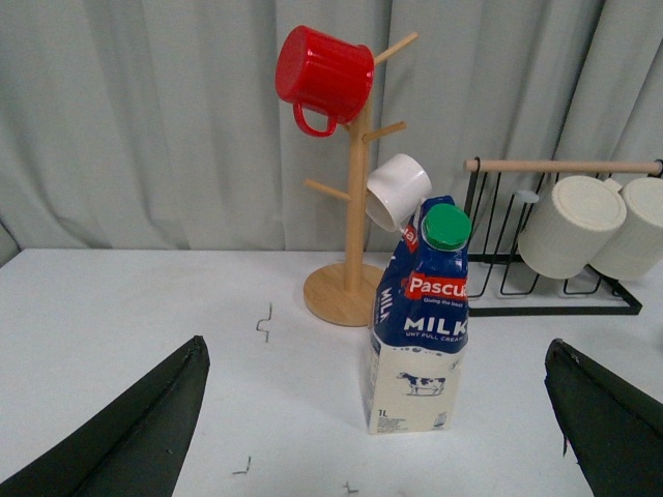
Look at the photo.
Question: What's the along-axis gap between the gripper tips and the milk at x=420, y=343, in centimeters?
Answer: 15 centimeters

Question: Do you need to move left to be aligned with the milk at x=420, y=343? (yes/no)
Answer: no

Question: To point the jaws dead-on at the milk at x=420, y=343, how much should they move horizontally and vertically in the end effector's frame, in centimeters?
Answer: right by 5 centimeters, down by 13 centimeters

